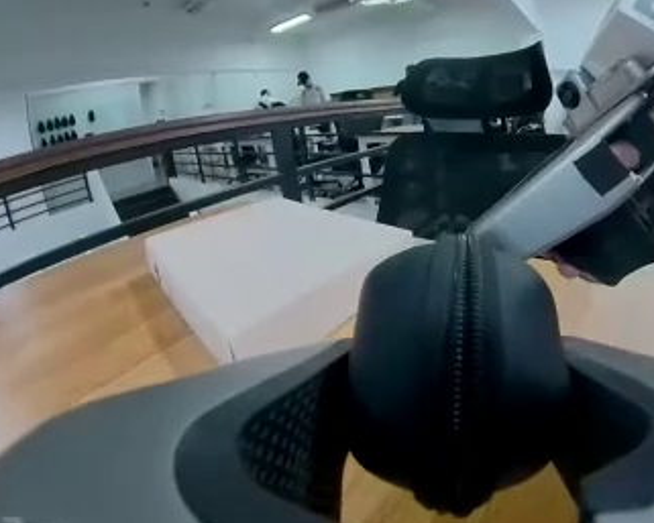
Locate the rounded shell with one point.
<457, 363>
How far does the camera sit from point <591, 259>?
Around 12.7 cm.
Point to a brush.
I can't find the brush in this picture.
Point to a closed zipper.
<461, 320>
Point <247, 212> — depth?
Around 53.0 cm.
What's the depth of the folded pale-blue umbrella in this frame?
This image doesn't seem to have a folded pale-blue umbrella in it.
